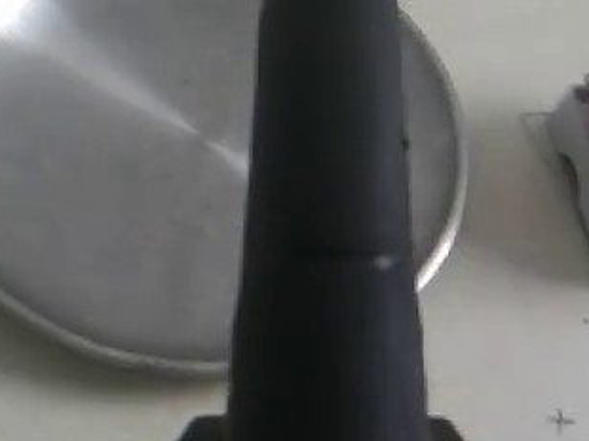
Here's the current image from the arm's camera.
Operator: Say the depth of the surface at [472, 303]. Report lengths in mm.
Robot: approximately 348mm
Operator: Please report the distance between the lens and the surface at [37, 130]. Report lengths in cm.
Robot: approximately 34.4cm
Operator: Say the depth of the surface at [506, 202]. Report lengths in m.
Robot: approximately 0.375m
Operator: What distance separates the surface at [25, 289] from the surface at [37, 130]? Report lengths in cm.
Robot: approximately 6.8cm
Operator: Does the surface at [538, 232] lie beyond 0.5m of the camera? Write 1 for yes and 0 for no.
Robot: 0
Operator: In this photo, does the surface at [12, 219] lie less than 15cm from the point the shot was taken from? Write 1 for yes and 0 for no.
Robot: 0
